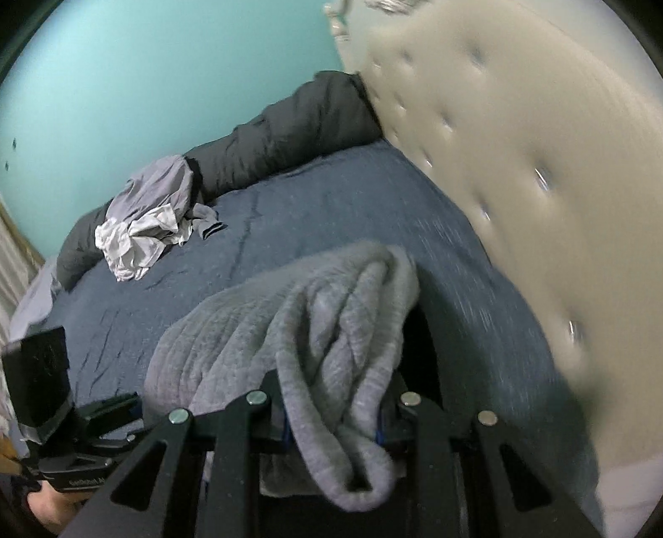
Where along the depth axis is the spot at (352, 494), counting from the camera? I need it in millimetres. Return JSON.
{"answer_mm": 60}
How far apart are the spot at (352, 494) and the spot at (323, 224) in real space, point to point? I need it in millimetres. Return JSON.
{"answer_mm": 379}
what is distance of the spot at (277, 212) to the camera
I need it in millimetres. Return JSON.
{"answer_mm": 500}
